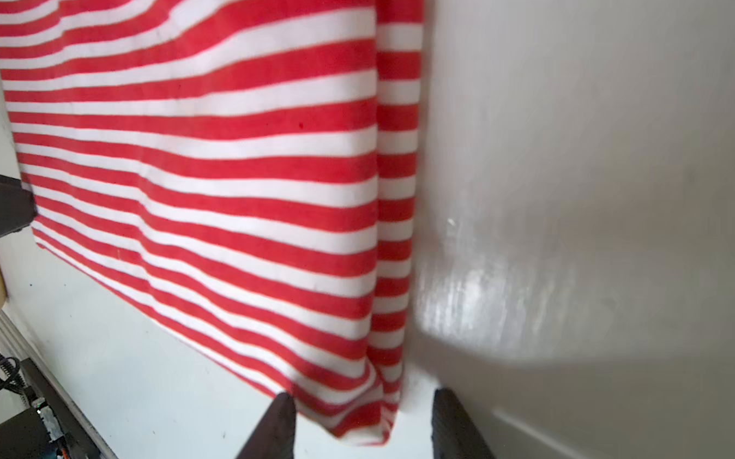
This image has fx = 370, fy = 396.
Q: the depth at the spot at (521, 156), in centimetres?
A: 7.0 centimetres
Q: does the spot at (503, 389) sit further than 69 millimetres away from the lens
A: yes
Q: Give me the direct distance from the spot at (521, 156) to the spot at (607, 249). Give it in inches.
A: 0.9 inches
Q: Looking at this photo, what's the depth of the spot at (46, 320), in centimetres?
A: 36.2 centimetres
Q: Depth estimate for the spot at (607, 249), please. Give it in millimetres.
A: 68 millimetres
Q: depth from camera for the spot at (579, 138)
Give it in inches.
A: 2.5 inches
